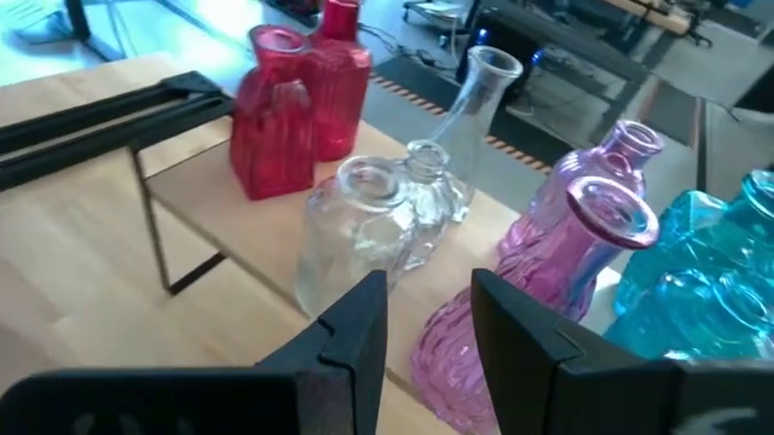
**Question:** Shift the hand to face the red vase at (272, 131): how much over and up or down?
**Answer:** 9.2 centimetres to the left, 1.8 centimetres up

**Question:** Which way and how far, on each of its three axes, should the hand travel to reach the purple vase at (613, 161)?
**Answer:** 12.2 centimetres to the right, 0.5 centimetres up, 13.9 centimetres forward

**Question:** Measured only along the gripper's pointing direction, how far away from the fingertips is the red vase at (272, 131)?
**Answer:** 16.7 centimetres

